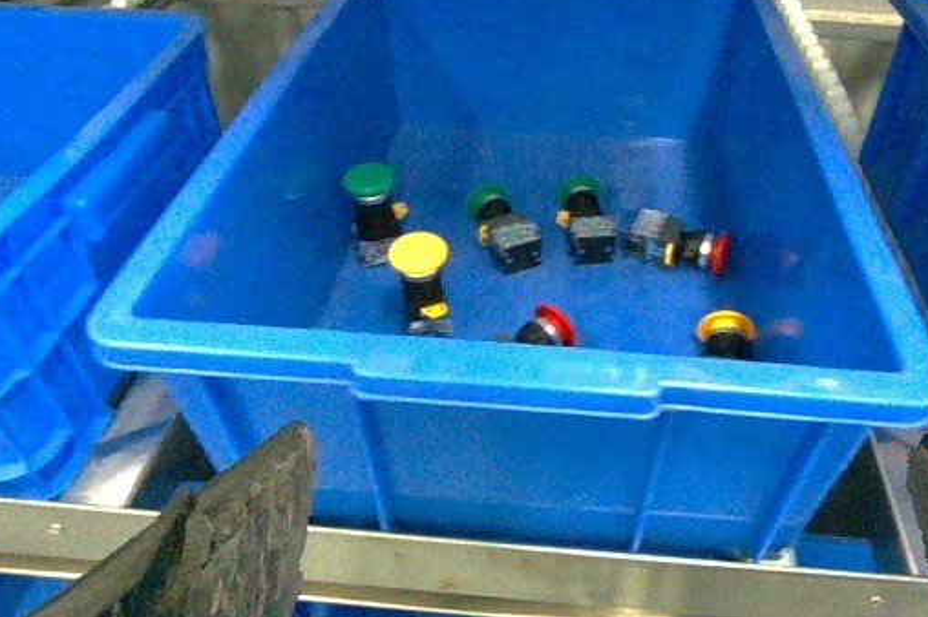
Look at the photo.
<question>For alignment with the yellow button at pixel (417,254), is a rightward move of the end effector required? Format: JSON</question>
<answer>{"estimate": false}</answer>
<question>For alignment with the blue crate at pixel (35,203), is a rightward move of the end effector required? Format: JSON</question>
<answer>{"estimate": false}</answer>
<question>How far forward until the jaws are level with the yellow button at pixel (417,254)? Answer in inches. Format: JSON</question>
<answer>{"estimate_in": 15.4}</answer>
